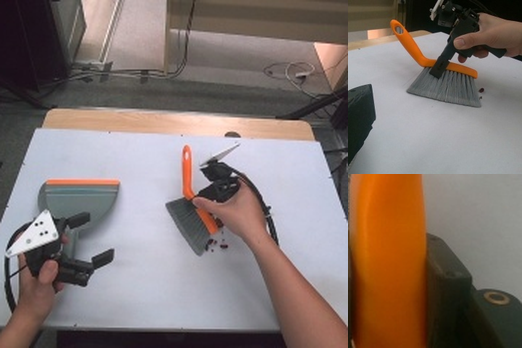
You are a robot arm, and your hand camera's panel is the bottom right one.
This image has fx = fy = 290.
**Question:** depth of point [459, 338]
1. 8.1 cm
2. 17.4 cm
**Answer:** 1

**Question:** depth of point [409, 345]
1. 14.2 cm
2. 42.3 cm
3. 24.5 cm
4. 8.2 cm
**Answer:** 4

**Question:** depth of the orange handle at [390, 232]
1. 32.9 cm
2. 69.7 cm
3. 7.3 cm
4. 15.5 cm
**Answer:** 3

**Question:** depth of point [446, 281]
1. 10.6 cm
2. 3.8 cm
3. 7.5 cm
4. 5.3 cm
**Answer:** 3

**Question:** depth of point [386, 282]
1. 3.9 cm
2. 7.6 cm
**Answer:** 2

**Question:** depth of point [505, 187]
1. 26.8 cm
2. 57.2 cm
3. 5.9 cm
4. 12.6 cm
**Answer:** 4

